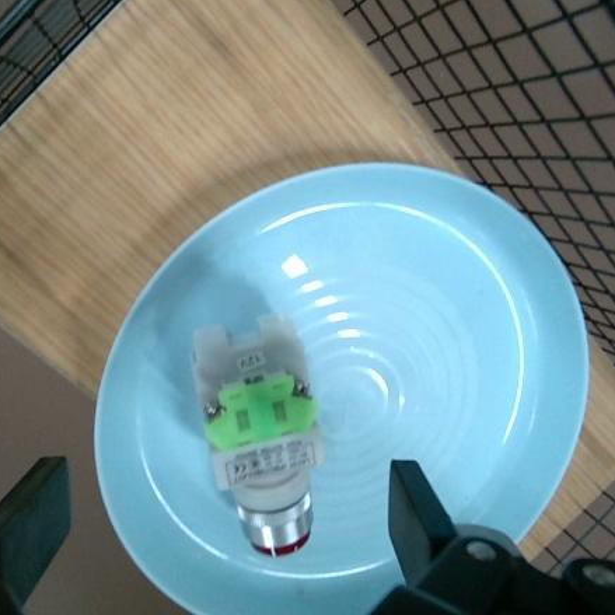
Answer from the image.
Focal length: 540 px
Hooking the plate at [441, 306] and towing it rightward across the picture would take it which way, away from the centre or toward the centre?
Away from the centre.
With columns numbered from the right edge, is the column shift that would bring the plate at [441, 306] to the centre positive or negative?
Positive.
